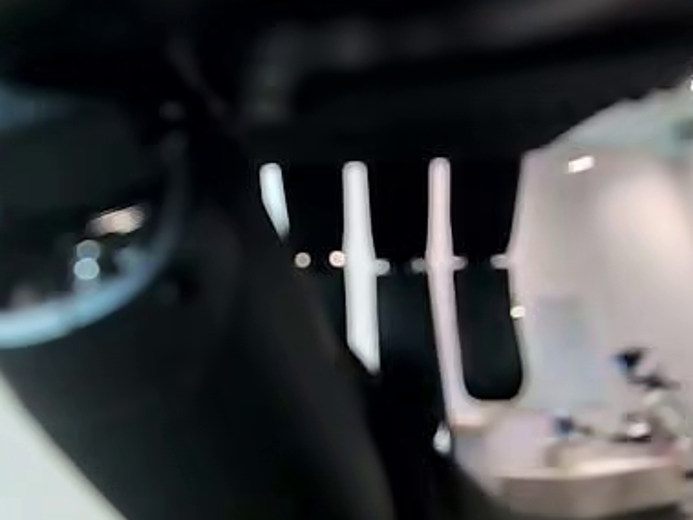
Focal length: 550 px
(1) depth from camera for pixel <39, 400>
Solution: Pixel <39, 400> sits about 72 millimeters away.
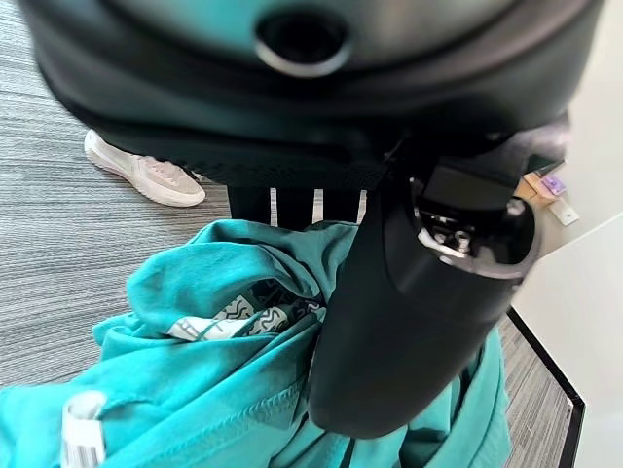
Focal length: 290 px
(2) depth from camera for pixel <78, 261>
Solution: Pixel <78, 261> sits about 572 millimeters away.
